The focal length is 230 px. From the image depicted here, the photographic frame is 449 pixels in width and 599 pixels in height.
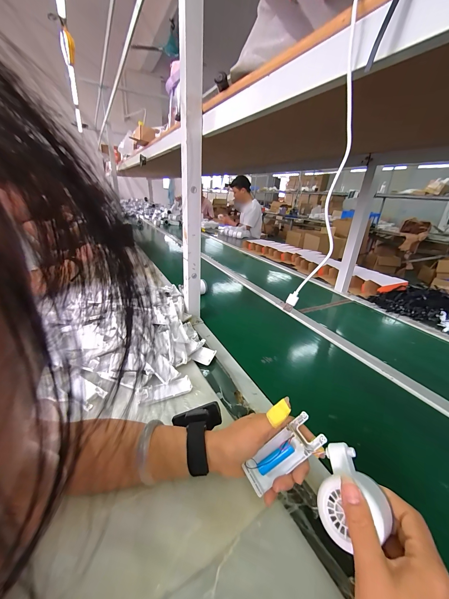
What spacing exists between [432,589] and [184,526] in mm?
231

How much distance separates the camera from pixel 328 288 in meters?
1.066

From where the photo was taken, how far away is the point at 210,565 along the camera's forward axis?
25.0 cm

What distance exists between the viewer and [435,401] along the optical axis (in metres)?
0.492

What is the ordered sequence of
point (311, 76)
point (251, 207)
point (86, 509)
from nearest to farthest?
point (86, 509) < point (311, 76) < point (251, 207)

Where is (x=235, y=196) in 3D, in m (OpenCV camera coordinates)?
(0.122, -1.147, 2.609)

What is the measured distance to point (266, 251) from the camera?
158.5cm

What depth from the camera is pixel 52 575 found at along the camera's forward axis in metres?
0.231

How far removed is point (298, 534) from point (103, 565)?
21.6 cm

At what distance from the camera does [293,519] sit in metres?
0.290

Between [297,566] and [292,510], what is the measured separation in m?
0.049

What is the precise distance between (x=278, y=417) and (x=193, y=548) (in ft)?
0.553

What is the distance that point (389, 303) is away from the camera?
2.986 feet

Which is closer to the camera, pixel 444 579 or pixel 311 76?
pixel 444 579

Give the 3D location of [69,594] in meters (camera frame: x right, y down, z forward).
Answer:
(-0.148, 0.282, 0.224)

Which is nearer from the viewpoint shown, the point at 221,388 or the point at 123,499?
the point at 123,499

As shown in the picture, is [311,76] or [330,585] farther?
[311,76]

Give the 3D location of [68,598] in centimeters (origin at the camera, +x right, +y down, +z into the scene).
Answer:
(-14.8, 28.3, 22.2)

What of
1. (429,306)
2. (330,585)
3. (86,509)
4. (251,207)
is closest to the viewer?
(330,585)

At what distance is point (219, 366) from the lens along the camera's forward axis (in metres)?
0.531

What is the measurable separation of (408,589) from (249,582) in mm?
149

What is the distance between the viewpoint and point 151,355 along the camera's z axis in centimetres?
50.6

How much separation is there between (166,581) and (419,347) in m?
0.777
